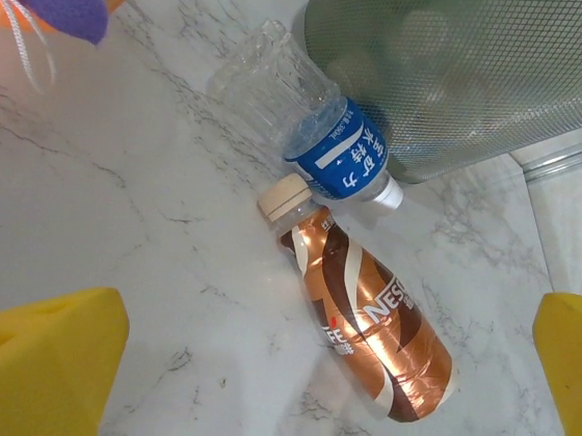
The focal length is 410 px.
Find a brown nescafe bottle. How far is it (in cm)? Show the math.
Location: (363, 327)
Opposite edges: (273, 187), (435, 408)
Span in the image = sqrt((435 - 273)^2 + (408 - 187)^2) = 274 px
Physical span ≈ 16.2 cm
Depth = focal length * physical span / span in the image = 410 * 16.2 / 274 = 24.2 cm
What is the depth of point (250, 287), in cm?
24.0
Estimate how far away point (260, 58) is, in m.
0.238
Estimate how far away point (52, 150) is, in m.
0.185
